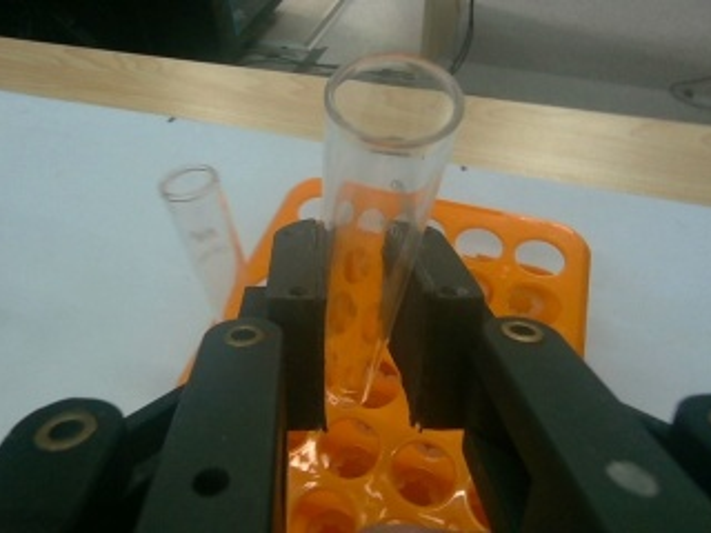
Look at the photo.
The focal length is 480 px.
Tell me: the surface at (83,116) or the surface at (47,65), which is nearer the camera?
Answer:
It looks like the surface at (83,116) is nearer.
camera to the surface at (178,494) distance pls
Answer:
It's roughly 4.7 centimetres from the lens.
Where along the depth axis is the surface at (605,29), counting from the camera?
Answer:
I'd say 168.4 centimetres.
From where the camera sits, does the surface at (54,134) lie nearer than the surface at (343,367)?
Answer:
no
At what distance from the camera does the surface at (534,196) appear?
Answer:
Maybe 27.6 centimetres.
